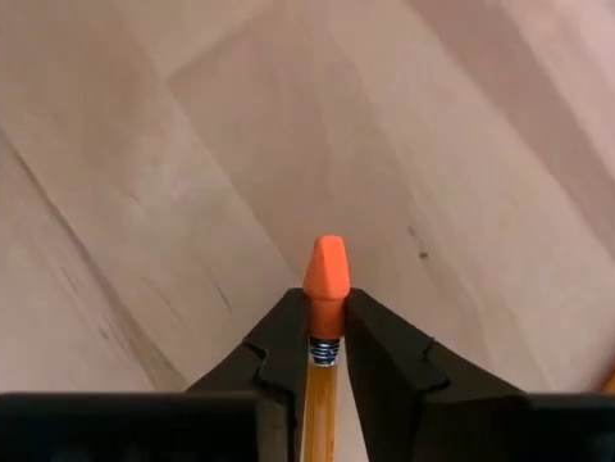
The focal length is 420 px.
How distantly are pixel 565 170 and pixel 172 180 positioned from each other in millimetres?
109

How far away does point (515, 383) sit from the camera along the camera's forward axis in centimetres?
11.9

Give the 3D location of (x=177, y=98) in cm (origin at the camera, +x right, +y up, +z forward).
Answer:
(-3.5, 3.6, 11.1)

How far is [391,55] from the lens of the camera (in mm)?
114

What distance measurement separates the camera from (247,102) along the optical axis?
11.2 centimetres

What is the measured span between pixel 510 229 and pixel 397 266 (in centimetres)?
3.3

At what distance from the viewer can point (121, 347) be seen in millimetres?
112

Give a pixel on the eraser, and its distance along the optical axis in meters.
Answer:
(327,282), 0.101 meters

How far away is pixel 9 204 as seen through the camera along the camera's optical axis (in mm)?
109

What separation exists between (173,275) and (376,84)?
0.076 m

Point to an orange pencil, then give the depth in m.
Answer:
(323, 308), 0.100 m

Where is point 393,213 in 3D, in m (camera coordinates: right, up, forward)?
(0.024, 0.005, 0.115)

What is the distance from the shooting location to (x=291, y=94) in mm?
113

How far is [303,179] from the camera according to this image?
0.373 feet

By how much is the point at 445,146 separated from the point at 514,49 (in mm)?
33

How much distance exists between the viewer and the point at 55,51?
0.109 metres
